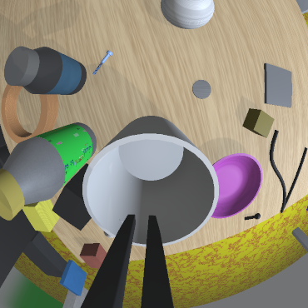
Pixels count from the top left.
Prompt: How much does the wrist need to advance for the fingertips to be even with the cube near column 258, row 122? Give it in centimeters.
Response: 6.5 cm

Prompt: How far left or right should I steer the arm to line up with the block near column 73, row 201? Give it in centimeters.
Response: Left 7.3 cm

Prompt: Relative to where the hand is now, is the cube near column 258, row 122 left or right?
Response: Right

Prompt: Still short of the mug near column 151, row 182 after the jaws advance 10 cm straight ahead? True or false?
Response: False

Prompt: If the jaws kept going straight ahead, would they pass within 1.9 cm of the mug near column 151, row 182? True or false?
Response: True

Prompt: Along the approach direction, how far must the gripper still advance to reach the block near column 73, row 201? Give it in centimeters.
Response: 2.6 cm

